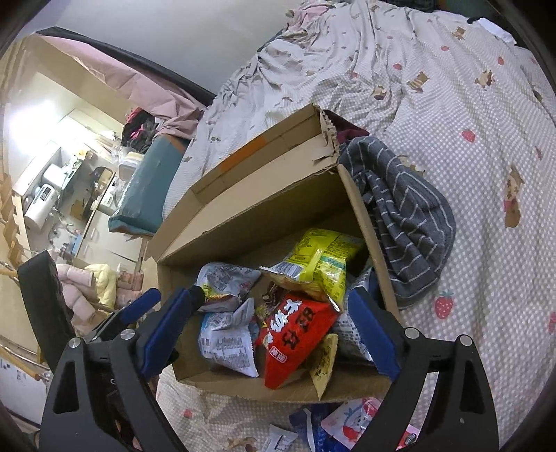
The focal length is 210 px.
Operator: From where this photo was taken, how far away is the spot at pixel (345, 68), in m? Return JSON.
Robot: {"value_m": 0.390}
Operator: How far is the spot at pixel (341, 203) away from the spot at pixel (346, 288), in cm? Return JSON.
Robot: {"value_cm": 9.8}
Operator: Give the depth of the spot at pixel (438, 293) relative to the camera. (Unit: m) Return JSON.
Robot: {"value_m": 0.161}
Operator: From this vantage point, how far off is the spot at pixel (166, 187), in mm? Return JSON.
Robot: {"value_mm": 663}
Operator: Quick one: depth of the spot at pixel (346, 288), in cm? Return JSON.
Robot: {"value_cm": 16.6}
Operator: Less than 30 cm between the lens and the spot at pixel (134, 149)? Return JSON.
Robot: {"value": false}
